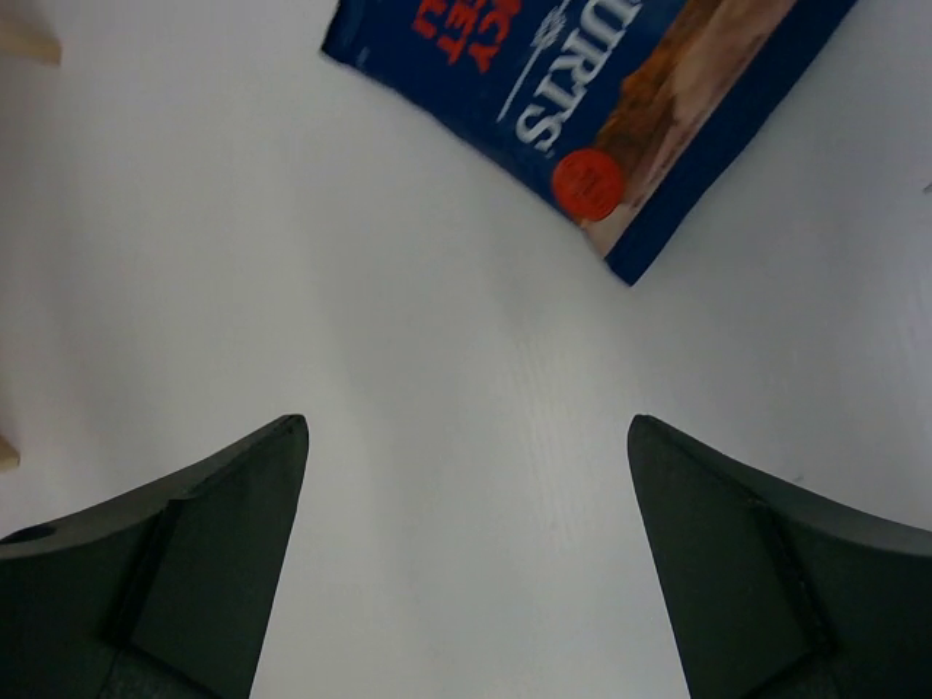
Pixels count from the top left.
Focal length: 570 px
### Relative to the hand, does the bag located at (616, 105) fall on the left or right?
right

### how far ahead of the gripper tips is the bag along its axis
[mm] No need to be exact. Digits only.
142

